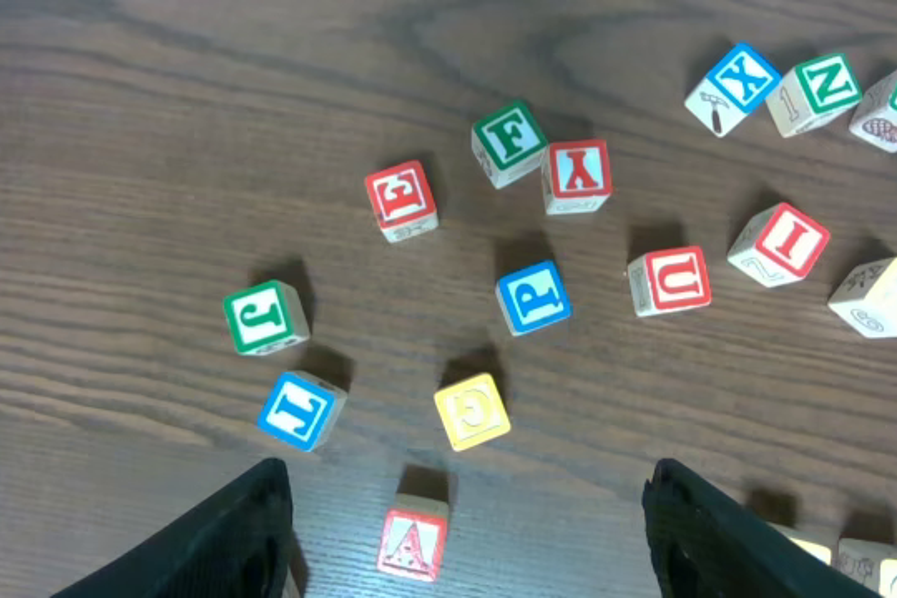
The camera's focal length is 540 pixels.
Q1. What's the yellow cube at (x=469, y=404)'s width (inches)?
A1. Somewhere near 1 in.

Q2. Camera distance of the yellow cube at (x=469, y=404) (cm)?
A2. Close to 26 cm.

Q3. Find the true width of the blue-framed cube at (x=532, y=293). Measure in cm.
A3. About 3 cm, judging by the image.

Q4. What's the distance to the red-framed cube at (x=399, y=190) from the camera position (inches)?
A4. 11 in, roughly.

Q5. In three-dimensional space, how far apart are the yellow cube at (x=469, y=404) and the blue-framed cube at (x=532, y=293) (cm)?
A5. Best guess: 6 cm.

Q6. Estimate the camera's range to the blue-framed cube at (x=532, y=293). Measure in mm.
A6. It's roughly 269 mm from the lens.

